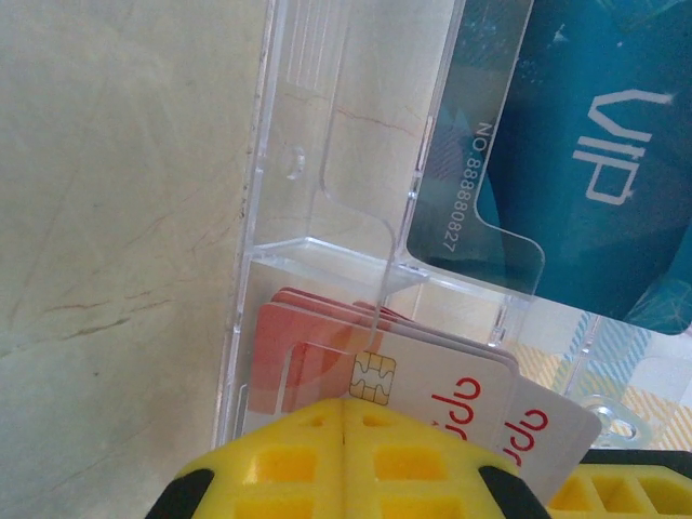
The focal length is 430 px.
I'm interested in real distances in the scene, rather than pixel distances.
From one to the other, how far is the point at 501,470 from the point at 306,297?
0.048m

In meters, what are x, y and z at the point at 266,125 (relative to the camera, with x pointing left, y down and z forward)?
(0.014, -0.027, 0.083)

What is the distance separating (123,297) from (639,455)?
0.430 ft

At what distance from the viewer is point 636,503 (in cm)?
9.9

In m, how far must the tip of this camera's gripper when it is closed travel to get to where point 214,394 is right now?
0.030

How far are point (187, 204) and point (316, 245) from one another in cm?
4.0

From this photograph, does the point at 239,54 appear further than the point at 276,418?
No

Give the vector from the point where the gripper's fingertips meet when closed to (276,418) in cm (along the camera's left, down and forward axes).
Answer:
(1.5, 0.1, 0.3)

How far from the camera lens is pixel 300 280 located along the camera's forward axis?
0.094m

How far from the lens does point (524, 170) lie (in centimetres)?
9.1

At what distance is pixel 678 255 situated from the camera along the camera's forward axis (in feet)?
0.276

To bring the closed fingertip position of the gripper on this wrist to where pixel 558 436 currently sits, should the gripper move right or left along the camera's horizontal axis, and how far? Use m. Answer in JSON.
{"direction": "right", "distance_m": 0.042}

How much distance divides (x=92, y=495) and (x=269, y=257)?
2.19 inches

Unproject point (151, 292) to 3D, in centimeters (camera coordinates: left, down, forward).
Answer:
(3.2, 0.5, 7.3)

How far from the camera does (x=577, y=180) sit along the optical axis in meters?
0.088

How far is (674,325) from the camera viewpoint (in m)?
0.086

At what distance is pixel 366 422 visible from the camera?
7.9 centimetres

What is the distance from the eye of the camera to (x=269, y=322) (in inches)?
3.59

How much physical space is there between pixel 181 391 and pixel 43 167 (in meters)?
0.052

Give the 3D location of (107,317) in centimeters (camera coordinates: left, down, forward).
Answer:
(3.7, 0.9, 6.7)

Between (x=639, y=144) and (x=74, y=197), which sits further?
(x=639, y=144)

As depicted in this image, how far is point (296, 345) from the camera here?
0.091 m

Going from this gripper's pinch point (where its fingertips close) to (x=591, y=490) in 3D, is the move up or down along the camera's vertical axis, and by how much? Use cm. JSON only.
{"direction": "down", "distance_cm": 2.1}

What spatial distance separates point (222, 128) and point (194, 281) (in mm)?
29
